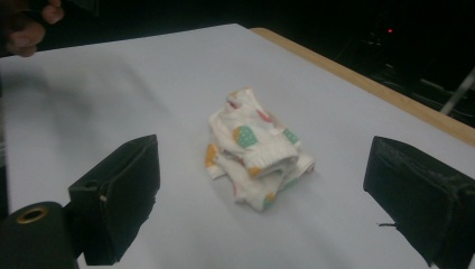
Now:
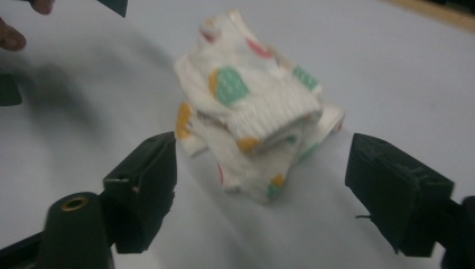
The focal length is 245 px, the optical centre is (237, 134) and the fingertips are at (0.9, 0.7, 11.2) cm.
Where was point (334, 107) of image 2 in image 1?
[309, 155]
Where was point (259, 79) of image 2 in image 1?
[263, 134]
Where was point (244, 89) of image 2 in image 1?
[254, 139]
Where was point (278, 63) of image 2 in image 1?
[274, 125]
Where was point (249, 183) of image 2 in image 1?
[252, 196]
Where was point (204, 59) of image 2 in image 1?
[230, 119]
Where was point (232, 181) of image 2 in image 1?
[241, 194]
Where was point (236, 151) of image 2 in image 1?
[245, 176]
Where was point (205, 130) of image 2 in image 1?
[226, 162]
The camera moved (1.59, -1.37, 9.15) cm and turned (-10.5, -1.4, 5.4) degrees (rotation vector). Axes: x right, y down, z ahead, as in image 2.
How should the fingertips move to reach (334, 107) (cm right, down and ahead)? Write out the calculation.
Match in image 1: (309, 155)
Lens distortion: small
Without the rotation = (309, 155) rotated by (10.5, 1.4, -5.4) degrees = (315, 103)
Shift in x = 315 - 334 = -19 px
Pixels from centre = 315 - 237 = 78 px
Depth = (focal length · move right - pixels from centre · move ahead) / shift = (245 · 1.59 - 78 · 9.15) / (-19) = (389.55 - 713.7) / (-19) = -324.15 / (-19) = 17.1 cm
Right of the camera = (x - centre x) · depth / focal length = (334 - 237) · 17.1 / 245 = 6.8 cm
Down from the camera = (y - centre y) · depth / focal length = (107 - 134) · 17.1 / 245 = -1.9 cm
From the fingertips = (right, down, depth) - fingertips = (6.8, -1.9, 17.1) - (0.9, 0.7, 11.2) = (5.9, -2.6, 5.9) cm
Would the fingertips close on that exact spot? no
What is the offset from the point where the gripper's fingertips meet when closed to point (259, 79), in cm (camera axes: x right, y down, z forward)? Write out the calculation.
Match in image 1: (263, 134)
Lens distortion: small
Without the rotation = (263, 134) rotated by (10.5, 1.4, -5.4) degrees = (267, 86)
Shift in x = 267 - 259 = 8 px, too small to triangulate
Estimated depth ≈ 13.1 cm
Right of the camera = (x - centre x) · depth / focal length = (259 - 237) · 13.1 / 245 = 1.2 cm
Down from the camera = (y - centre y) · depth / focal length = (79 - 134) · 13.1 / 245 = -2.9 cm
From the fingertips = (right, down, depth) - fingertips = (1.2, -2.9, 13.1) - (0.9, 0.7, 11.2) = (0.3, -3.6, 1.9) cm
Would the fingertips close on that exact spot? no
